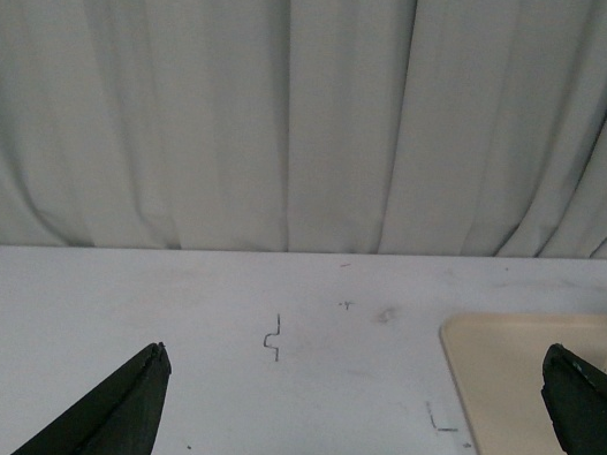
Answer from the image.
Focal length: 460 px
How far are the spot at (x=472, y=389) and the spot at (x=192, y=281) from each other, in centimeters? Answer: approximately 33.9 centimeters
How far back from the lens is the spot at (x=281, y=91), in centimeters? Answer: approximately 48.7 centimeters
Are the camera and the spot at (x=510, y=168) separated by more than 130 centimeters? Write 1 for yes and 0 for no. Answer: 0
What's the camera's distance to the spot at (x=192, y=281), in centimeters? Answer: approximately 56.4 centimeters
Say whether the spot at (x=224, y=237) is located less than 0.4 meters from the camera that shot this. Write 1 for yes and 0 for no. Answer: 0
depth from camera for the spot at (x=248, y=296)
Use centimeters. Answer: approximately 53.8 centimeters
